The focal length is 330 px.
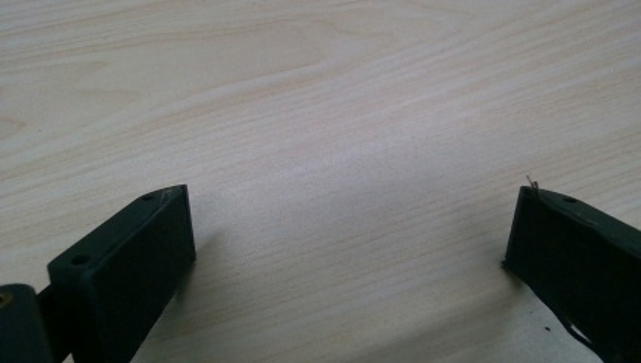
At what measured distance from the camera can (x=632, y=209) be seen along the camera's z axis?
0.352 feet

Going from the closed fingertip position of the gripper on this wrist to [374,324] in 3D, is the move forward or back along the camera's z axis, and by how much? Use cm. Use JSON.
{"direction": "back", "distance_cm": 1.8}

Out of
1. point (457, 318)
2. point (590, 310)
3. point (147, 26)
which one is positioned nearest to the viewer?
point (590, 310)

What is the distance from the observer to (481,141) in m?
0.119

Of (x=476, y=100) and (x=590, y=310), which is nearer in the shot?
(x=590, y=310)

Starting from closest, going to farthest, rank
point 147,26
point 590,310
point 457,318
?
point 590,310
point 457,318
point 147,26

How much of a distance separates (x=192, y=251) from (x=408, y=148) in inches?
3.18

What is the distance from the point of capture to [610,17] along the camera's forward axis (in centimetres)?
14.7

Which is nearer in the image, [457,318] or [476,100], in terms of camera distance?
[457,318]

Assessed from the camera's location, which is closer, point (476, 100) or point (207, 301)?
point (207, 301)

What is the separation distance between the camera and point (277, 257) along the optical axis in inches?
4.08

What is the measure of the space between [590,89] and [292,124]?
11.8cm

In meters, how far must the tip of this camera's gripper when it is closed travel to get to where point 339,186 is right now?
0.007

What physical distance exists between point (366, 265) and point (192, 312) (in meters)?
0.054

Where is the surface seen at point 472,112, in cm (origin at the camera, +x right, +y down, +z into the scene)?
(5.8, -2.6, 12.4)

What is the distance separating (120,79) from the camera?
5.27 inches

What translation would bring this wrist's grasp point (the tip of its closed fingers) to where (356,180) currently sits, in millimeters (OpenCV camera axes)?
(3, -8, -1)

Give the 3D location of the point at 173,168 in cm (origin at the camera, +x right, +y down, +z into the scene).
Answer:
(-5.3, -0.5, 11.7)

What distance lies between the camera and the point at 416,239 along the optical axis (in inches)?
4.09

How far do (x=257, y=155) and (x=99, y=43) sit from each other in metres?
0.094

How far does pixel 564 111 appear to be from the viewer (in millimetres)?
123

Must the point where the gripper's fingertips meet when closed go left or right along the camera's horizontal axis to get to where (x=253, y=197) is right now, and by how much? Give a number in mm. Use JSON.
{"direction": "left", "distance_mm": 32}

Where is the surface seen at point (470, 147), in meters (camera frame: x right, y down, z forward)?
(0.054, -0.012, 0.118)

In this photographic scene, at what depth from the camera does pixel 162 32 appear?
14.5cm

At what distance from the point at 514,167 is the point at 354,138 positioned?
5.7 cm

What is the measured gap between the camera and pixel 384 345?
94 millimetres

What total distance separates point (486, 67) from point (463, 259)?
82 mm
